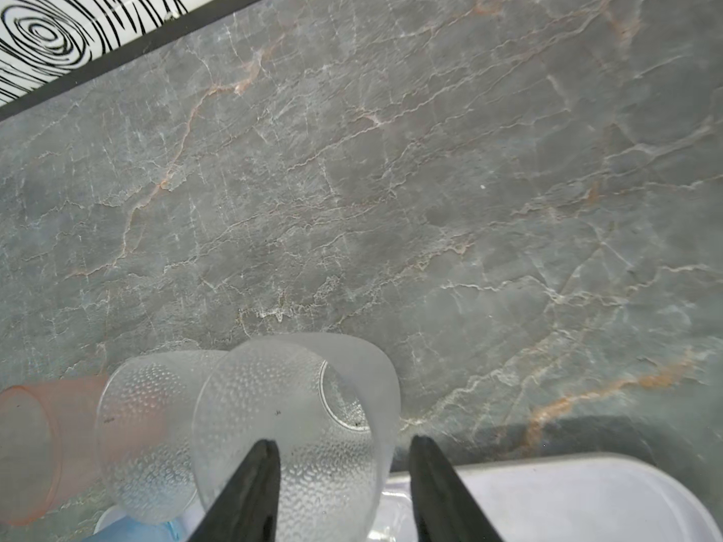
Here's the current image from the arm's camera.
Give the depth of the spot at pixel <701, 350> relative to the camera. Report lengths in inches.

6.6 in.

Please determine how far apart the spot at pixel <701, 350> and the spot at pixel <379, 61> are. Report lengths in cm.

22.6 cm.

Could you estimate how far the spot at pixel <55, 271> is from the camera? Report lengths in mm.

304 mm.

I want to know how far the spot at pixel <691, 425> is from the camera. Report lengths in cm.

16.8 cm.

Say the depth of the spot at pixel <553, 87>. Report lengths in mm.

192 mm.

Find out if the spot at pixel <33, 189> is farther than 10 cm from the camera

Yes.

